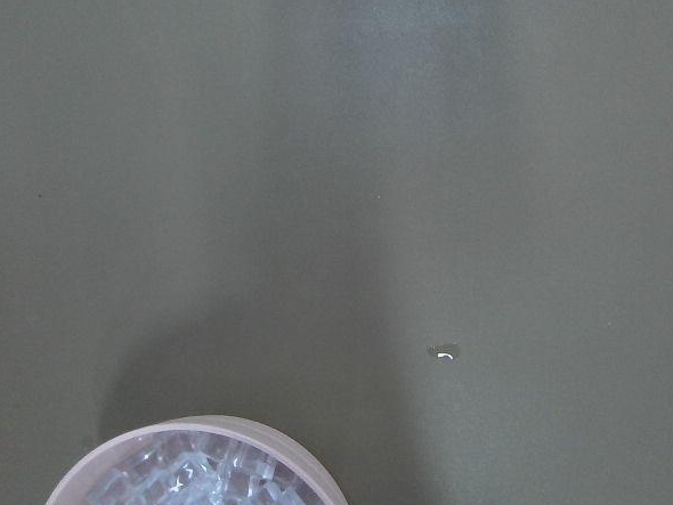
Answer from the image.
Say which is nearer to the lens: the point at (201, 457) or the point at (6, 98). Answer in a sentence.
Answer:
Weighing the point at (201, 457) against the point at (6, 98) for camera distance, the nearer is the point at (201, 457).
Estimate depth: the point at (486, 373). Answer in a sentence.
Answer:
Seen from the camera, the point at (486, 373) lies at a depth of 36.0cm.
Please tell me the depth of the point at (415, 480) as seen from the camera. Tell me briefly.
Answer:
The point at (415, 480) appears at a camera distance of 36.8cm.
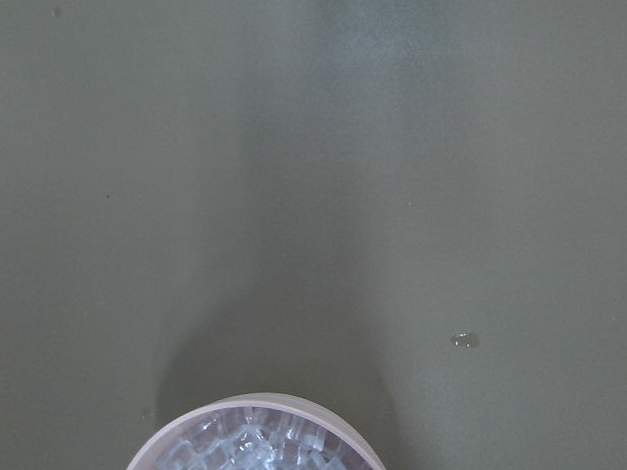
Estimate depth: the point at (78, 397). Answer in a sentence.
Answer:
Seen from the camera, the point at (78, 397) lies at a depth of 40.9cm.
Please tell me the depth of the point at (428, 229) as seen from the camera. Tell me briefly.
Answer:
The point at (428, 229) appears at a camera distance of 36.5cm.
